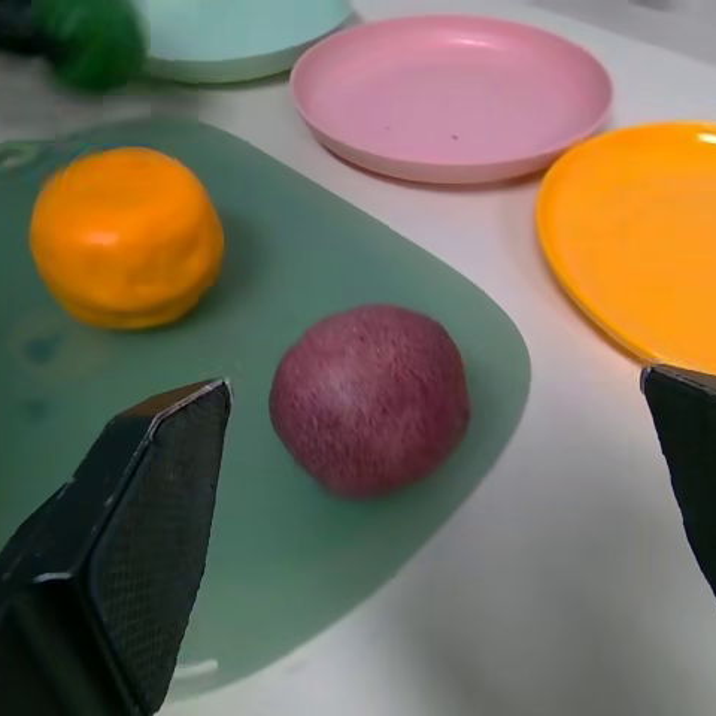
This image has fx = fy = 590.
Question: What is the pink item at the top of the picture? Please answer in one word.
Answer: Plate

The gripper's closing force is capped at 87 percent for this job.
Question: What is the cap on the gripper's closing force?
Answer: The closing force is capped at 87 percent.

Question: What's the camera depth reading for the maroon ball seen at column 370, row 397, in centimetres? Round it.
Answer: Approximately 17 cm.

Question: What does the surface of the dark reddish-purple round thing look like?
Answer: Finely speckled and slightly rough

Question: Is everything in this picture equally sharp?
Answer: No, the green object in the top left corner looks blurry.

